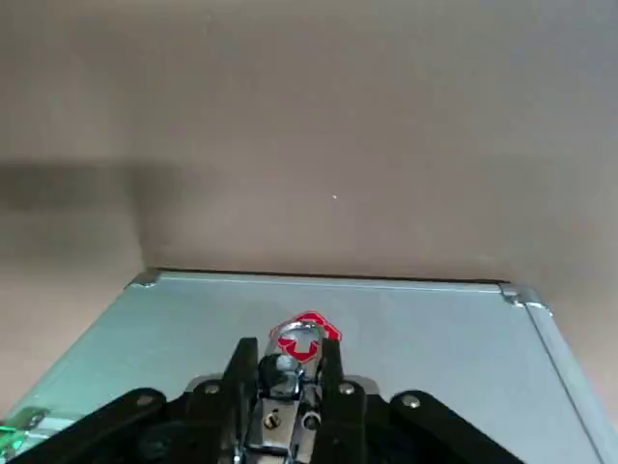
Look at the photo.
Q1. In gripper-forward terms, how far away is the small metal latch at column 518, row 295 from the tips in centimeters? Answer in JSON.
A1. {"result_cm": 4.4}

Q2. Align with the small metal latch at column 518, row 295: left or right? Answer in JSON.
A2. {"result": "right"}

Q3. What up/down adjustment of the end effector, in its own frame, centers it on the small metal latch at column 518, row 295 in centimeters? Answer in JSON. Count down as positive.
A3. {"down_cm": -1.5}

